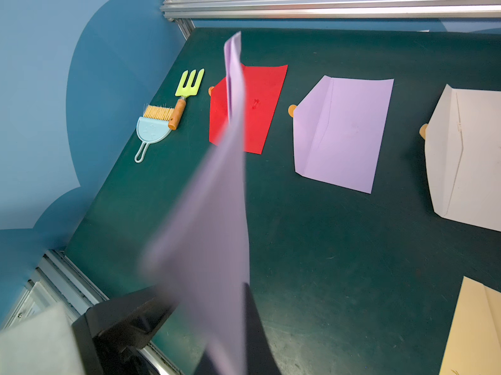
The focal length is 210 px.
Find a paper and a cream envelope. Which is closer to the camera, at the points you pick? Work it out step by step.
Paper: at (341, 112), depth ~ 42.3 cm
Cream envelope: at (478, 144), depth ~ 33.2 cm
Depths: 33.2 < 42.3
Closer: cream envelope
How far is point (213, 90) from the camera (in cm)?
53.3
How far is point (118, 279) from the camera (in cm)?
45.0
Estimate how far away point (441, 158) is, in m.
0.335
